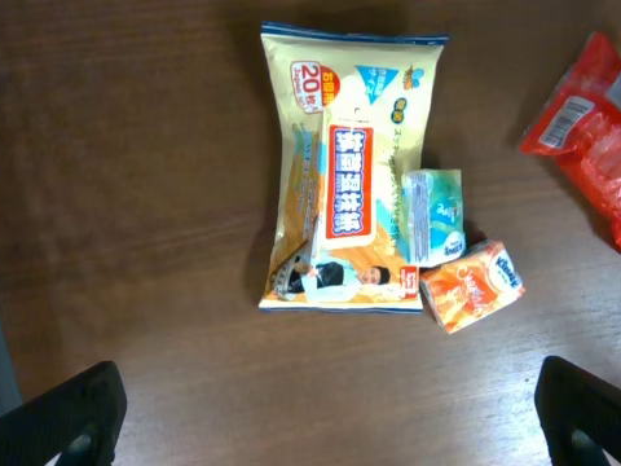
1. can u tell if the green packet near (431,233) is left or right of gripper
right
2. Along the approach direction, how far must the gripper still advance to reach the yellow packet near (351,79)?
24.0 cm
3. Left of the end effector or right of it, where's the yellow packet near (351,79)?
right
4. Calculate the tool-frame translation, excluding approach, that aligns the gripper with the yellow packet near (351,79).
1.3 cm right; 4.0 cm up
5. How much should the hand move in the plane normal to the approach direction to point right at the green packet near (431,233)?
7.4 cm right; 6.7 cm down
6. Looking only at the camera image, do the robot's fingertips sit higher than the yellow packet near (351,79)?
no
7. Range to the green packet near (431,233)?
31.7 cm
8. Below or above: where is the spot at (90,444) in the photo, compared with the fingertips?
below
